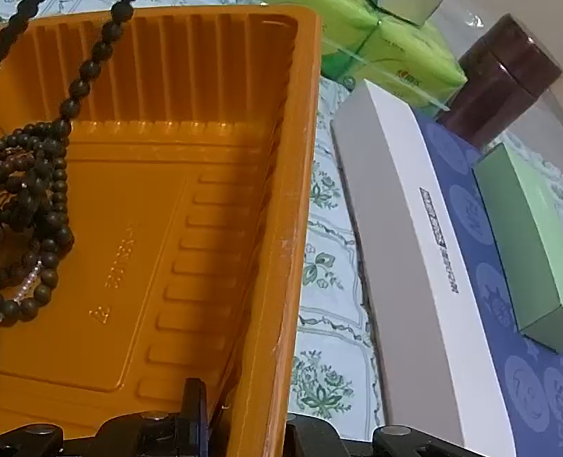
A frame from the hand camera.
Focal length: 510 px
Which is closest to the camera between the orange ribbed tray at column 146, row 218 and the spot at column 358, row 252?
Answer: the orange ribbed tray at column 146, row 218
